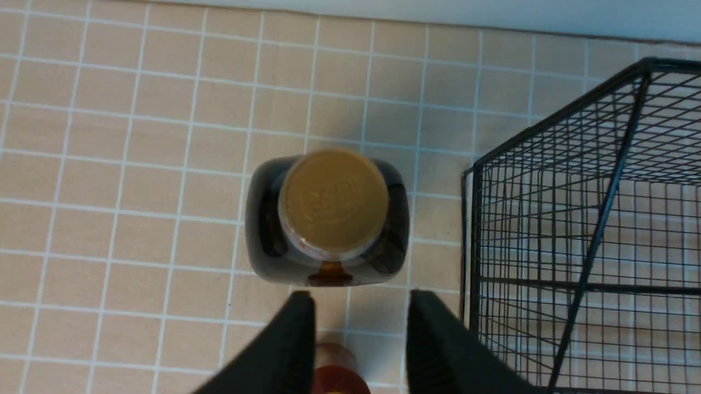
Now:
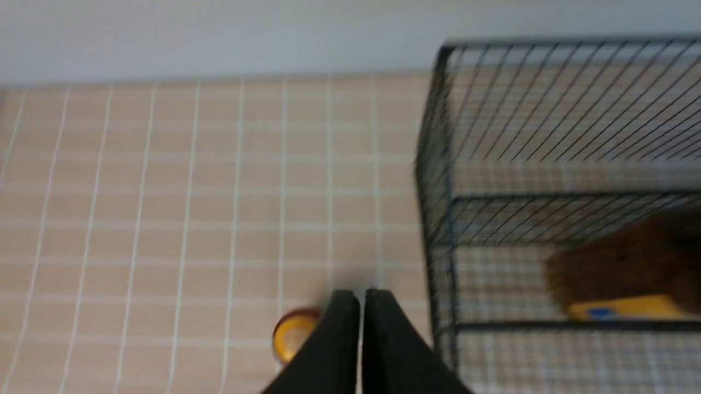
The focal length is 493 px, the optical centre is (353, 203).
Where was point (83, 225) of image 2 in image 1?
[54, 186]
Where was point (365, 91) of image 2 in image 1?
[414, 49]
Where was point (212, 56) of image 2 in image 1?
out of view
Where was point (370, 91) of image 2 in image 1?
[421, 50]
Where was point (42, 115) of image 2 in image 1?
out of view
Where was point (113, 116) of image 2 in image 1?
[93, 45]
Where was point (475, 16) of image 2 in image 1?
out of view
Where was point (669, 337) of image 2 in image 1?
out of view
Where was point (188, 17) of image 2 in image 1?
out of view
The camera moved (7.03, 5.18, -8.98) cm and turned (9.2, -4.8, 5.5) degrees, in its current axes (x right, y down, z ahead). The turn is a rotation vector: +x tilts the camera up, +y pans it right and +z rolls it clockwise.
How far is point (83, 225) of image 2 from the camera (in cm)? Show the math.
Match in image 1: (54, 186)
Lens distortion: small
Without the rotation = (54, 186) rotated by (-9.2, 4.8, -5.5) degrees = (108, 290)
Parallax in y = 290 - 225 = 65 px
Pixels from centre = 290 - 203 = 87 px
Depth = (focal length * move down - pixels from centre * move ahead) / parallax = (493 * 5.18 - 87 * (-8.98)) / 65 = (2553.74 - (-781.26)) / 65 = 3335 / 65 = 51.3 cm
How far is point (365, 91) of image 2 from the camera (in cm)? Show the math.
Match in image 1: (414, 49)
Lens distortion: small
Without the rotation = (414, 49) rotated by (-9.2, 4.8, -5.5) degrees = (442, 124)
Parallax in x = 442 - 365 = 77 px
Pixels from centre = 442 - 353 = 89 px
Depth = (focal length * move right - pixels from centre * move ahead) / parallax = (493 * 7.03 - 89 * (-8.98)) / 77 = (3465.79 - (-799.22)) / 77 = 4265.01 / 77 = 55.4 cm
